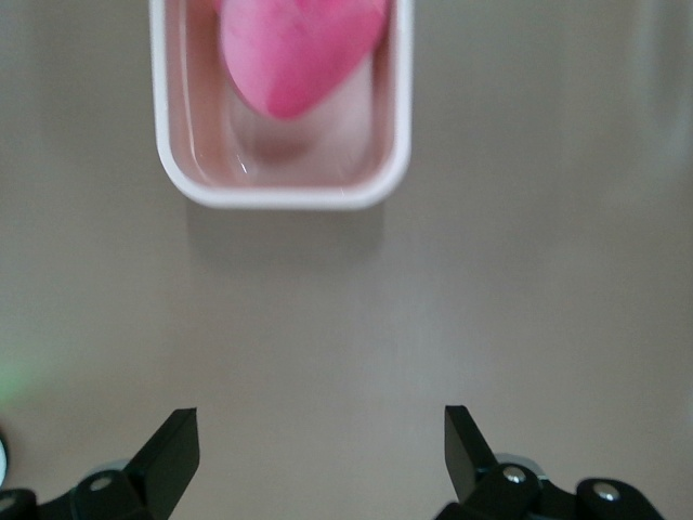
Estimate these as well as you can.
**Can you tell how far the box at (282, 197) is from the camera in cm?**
Estimated at 38.9 cm.

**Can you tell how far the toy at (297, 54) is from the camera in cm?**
Estimated at 40.8 cm.

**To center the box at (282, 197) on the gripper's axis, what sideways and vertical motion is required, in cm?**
Go 4.9 cm to the left and 9.2 cm up.

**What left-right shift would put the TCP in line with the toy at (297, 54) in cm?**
Should be 3.7 cm to the left.

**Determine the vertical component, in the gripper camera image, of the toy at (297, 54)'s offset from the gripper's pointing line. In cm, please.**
It's 23.2 cm up.

